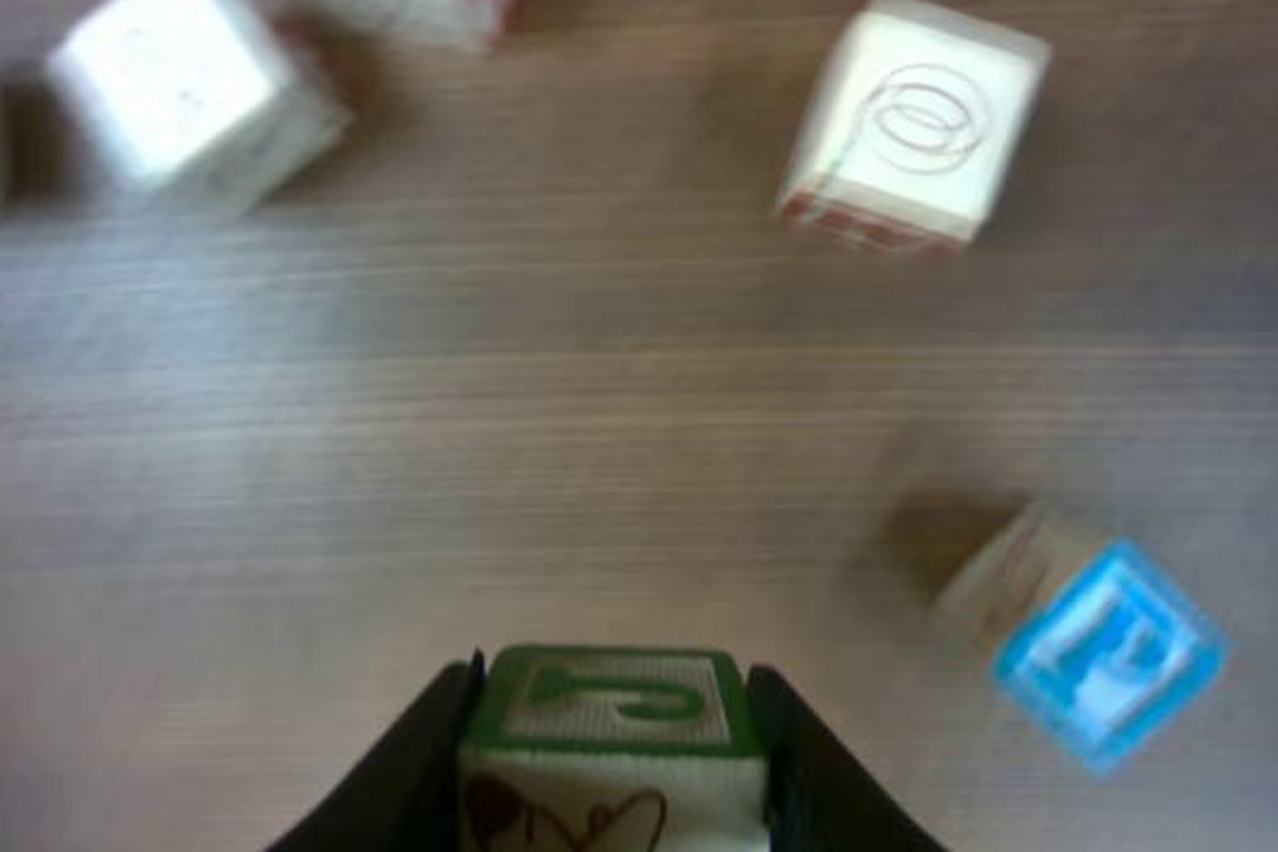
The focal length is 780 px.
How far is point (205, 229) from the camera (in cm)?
16.6
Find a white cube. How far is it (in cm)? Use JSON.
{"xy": [927, 85], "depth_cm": 12.5}
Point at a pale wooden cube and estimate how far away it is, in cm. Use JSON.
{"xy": [612, 756], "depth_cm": 7.1}
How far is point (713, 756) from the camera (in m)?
0.071
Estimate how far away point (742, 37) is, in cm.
15.5
